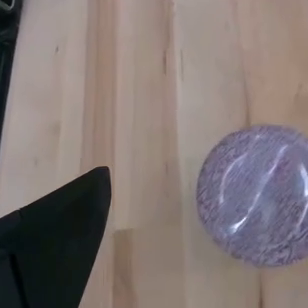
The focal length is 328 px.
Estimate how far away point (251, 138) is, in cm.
15.2
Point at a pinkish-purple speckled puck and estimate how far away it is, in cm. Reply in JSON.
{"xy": [265, 195], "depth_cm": 14.2}
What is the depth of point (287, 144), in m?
0.147
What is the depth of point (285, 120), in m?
0.192
